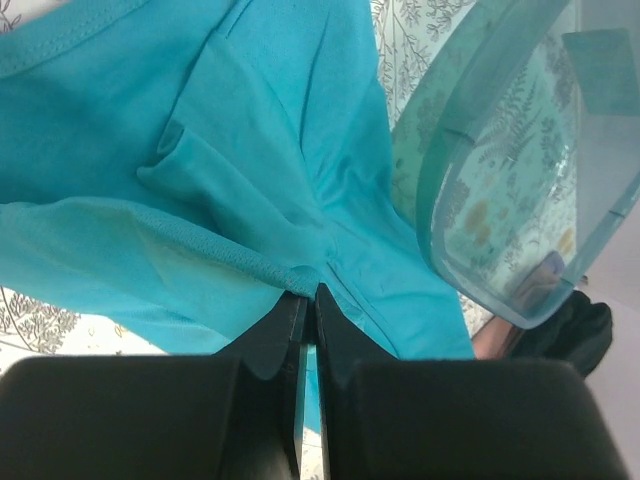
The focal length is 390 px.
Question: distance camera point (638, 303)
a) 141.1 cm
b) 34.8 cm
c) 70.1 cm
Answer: c) 70.1 cm

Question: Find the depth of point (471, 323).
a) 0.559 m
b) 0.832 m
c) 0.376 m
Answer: a) 0.559 m

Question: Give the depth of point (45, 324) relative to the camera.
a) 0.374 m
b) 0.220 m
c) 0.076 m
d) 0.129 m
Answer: b) 0.220 m

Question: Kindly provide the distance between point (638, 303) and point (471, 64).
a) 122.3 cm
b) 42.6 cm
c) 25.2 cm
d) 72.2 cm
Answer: d) 72.2 cm

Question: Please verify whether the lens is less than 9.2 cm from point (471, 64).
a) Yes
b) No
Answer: b) No

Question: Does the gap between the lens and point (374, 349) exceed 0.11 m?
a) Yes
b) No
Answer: b) No

